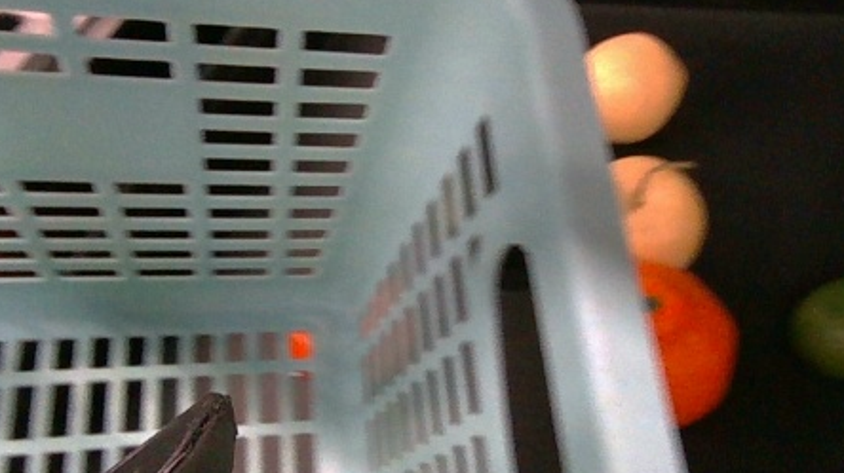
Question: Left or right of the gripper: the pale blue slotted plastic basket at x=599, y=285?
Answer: Right

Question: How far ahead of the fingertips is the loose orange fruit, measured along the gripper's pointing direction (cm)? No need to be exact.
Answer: 24 cm

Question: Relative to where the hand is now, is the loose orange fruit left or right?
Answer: Right

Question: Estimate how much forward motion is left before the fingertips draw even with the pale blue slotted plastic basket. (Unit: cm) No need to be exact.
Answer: 7 cm

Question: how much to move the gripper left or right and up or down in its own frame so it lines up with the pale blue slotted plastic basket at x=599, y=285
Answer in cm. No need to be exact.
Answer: 2 cm right, 2 cm down

